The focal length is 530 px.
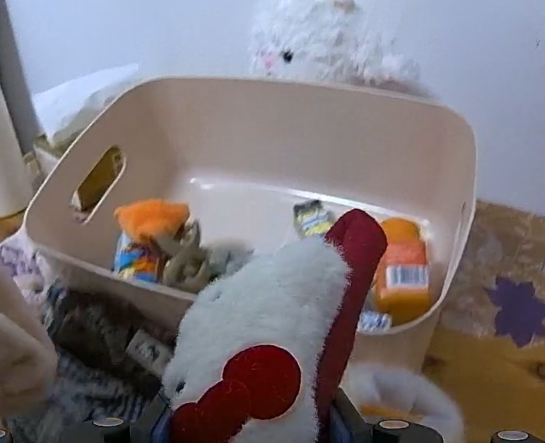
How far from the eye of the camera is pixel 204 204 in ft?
1.553

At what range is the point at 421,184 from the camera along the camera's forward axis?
41.5 centimetres

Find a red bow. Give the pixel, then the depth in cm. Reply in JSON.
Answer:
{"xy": [258, 354], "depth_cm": 10.6}

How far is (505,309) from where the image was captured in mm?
369

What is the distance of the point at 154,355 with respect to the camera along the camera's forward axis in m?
0.321

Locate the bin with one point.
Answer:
[293, 87]

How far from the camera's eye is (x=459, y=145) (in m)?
0.373

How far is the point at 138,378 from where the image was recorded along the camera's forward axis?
1.040ft

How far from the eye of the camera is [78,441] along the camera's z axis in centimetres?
8.4
